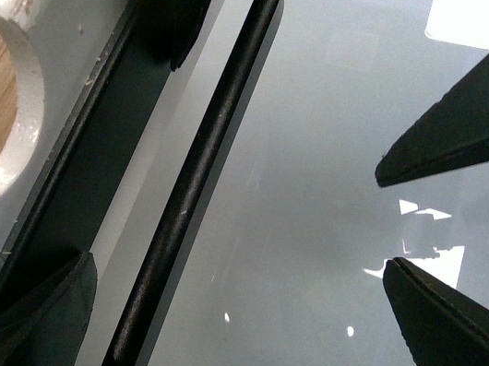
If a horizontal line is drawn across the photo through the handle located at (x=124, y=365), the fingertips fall above it.
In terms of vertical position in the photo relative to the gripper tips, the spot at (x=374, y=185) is further up.
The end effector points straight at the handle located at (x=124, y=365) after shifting 2.6 centimetres to the left and 0.2 centimetres down.
